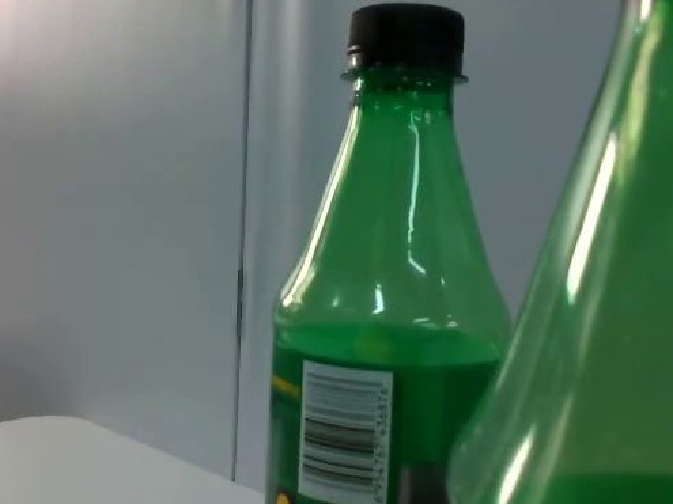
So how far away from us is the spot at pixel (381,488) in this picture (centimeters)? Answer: 19.3 centimeters.
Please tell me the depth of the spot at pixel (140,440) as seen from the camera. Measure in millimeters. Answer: 612 millimeters.
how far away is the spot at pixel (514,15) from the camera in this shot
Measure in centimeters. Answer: 39.4 centimeters.
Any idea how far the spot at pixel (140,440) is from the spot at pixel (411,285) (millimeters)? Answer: 461 millimeters.
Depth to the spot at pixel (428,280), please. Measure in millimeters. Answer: 204 millimeters.
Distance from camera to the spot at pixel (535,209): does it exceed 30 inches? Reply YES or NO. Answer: NO.
